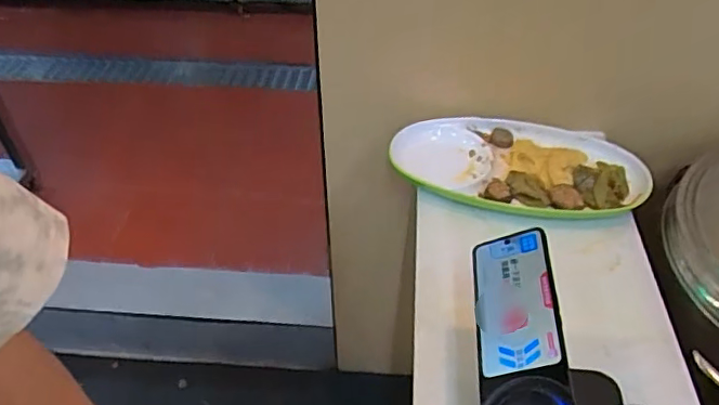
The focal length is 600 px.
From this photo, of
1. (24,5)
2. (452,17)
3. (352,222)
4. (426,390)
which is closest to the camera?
(426,390)

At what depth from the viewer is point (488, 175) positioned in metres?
0.854

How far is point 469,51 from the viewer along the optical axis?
0.939 metres

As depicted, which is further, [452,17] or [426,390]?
[452,17]

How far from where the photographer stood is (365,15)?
0.968m

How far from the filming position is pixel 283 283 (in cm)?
142.8

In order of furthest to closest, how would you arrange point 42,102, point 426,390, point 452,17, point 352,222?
point 42,102 → point 352,222 → point 452,17 → point 426,390

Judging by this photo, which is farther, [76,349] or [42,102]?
[42,102]

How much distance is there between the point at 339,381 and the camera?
1482 millimetres

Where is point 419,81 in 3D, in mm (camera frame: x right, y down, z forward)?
(99, -199, 992)

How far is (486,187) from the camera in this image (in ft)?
2.748

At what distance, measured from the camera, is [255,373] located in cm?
148.7

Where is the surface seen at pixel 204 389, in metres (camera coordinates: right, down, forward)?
(-0.384, 0.462, 1.486)

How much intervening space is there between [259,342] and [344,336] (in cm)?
20.6

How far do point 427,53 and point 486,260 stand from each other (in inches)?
18.44

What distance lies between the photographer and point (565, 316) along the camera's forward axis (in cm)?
70.1

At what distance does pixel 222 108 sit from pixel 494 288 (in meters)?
1.484

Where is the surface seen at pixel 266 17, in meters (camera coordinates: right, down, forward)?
(-0.361, -0.720, 2.343)

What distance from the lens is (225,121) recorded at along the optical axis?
6.090 ft

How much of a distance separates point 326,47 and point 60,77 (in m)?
1.504

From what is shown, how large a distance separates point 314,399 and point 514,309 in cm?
105.9

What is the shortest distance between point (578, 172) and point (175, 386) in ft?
3.631

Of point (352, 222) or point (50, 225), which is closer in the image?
point (50, 225)
